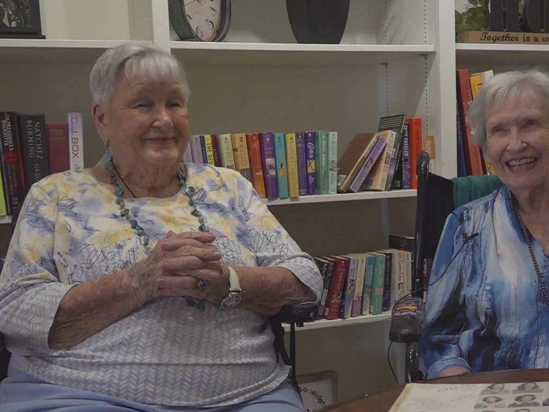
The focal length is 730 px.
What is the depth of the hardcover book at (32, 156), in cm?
207.6
